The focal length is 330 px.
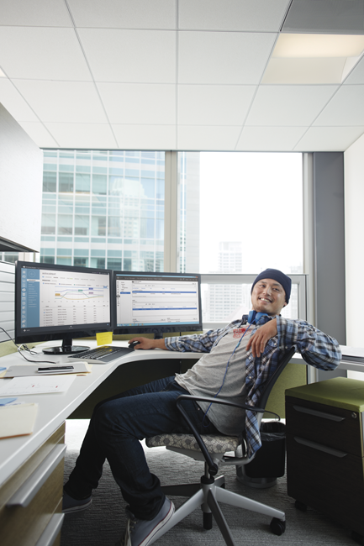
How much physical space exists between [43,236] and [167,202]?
1.31m

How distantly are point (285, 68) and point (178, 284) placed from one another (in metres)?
1.65

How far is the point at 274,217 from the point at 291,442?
7.77ft

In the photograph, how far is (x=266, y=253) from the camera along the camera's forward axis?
3.32m

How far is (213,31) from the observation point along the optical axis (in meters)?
1.87

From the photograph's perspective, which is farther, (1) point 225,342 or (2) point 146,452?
(2) point 146,452

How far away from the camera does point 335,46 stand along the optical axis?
6.70 feet

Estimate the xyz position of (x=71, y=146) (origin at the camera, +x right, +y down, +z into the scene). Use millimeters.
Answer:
(-1094, -1248, 3207)

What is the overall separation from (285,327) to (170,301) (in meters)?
0.90

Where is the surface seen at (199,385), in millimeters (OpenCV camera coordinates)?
(74, 474, 1363)

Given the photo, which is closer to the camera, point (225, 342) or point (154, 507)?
point (154, 507)

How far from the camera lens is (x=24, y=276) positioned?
4.71 ft

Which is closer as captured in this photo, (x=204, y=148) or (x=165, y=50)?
(x=165, y=50)

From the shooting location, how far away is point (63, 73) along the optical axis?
7.25 ft

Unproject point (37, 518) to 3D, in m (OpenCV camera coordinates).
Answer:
(-0.29, 0.49, 0.64)

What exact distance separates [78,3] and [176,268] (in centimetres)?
212

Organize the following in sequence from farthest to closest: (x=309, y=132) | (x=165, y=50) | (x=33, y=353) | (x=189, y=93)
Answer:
(x=309, y=132), (x=189, y=93), (x=165, y=50), (x=33, y=353)

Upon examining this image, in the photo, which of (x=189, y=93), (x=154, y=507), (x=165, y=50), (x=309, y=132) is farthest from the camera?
(x=309, y=132)

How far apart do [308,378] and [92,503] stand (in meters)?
1.44

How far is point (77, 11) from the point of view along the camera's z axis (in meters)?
1.76

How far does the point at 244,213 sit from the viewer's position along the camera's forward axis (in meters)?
3.35

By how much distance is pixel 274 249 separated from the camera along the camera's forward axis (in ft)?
10.9

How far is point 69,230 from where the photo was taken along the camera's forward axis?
3.32 m
